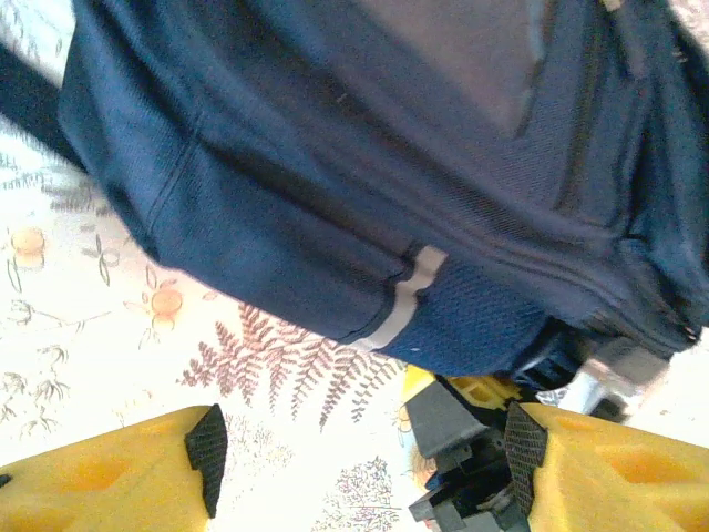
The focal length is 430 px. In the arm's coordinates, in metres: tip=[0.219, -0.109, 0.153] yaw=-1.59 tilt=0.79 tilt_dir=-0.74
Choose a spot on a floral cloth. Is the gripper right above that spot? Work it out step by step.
Floral cloth: at (114, 340)
Going straight down, the gripper lands at: (208, 367)
Error right in the image ≈ -0.040 m
Error up in the image ≈ 0.014 m
Image right, in the arm's axes = (cos(yaw), sin(yaw)) = (cos(-1.59), sin(-1.59)) = (-0.019, -1.000)
Image up, in the arm's axes = (-sin(yaw), cos(yaw)) = (1.000, -0.019)
Move = error right × image right + error up × image up = -0.040 × (-0.019, -1.000) + 0.014 × (1.000, -0.019) = (0.015, 0.040) m
Goal = tip + move = (0.219, -0.109) + (0.015, 0.040) = (0.234, -0.069) m
Distance to move = √(0.015² + 0.040²) = 0.043 m
Lined up (within 0.02 m)? 0.043 ≥ 0.02, so no
